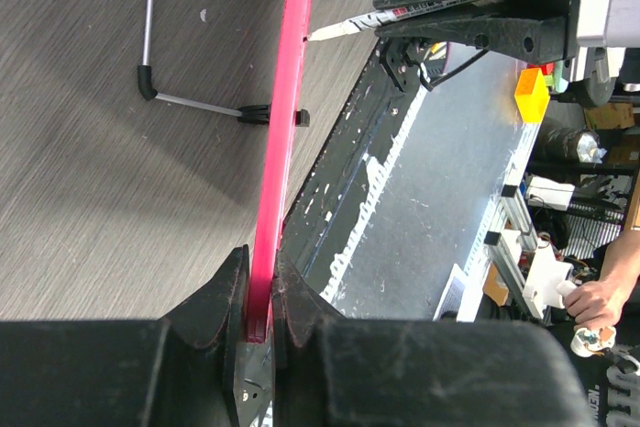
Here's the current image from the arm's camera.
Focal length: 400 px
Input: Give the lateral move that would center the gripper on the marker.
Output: right 74 millimeters
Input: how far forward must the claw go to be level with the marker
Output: about 189 millimeters
